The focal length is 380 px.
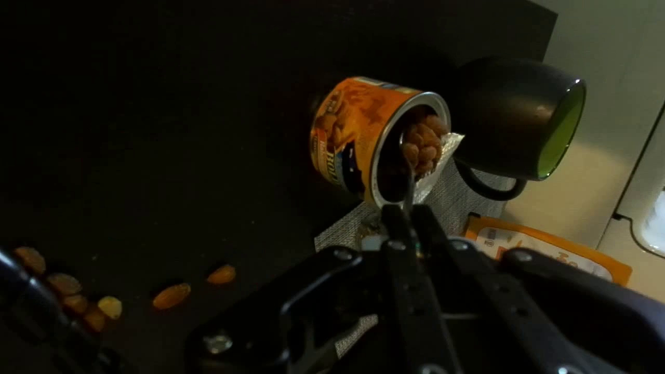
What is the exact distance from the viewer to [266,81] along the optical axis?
0.751ft

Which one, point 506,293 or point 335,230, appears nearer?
point 506,293

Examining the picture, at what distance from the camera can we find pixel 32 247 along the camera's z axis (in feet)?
0.578

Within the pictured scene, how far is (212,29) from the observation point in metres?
0.195

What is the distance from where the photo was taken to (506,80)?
1.032ft

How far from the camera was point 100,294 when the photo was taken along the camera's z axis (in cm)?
20.7

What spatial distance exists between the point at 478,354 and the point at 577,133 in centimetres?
63.8

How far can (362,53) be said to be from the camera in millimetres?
275

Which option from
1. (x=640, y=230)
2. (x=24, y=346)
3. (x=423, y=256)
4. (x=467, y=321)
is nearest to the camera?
(x=467, y=321)

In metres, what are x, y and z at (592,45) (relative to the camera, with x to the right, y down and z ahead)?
(0.381, -0.212, 0.568)

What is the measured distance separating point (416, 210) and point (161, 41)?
0.467 feet

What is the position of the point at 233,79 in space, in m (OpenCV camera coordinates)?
(-0.057, -0.061, 0.213)

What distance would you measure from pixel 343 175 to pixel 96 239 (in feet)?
0.441

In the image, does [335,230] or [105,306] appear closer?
[105,306]

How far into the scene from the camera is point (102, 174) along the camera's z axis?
0.607 feet

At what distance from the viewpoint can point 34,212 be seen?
0.562ft

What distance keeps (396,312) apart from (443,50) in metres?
0.310

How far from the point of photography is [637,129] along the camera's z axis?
55.5 centimetres

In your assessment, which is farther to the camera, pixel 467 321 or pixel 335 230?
pixel 335 230

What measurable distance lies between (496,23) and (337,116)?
0.265 metres

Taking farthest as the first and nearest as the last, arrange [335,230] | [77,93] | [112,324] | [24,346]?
[335,230], [112,324], [24,346], [77,93]

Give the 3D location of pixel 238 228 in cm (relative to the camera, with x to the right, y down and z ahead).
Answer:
(-6.5, 2.7, 25.6)

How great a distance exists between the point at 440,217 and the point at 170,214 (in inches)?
13.31
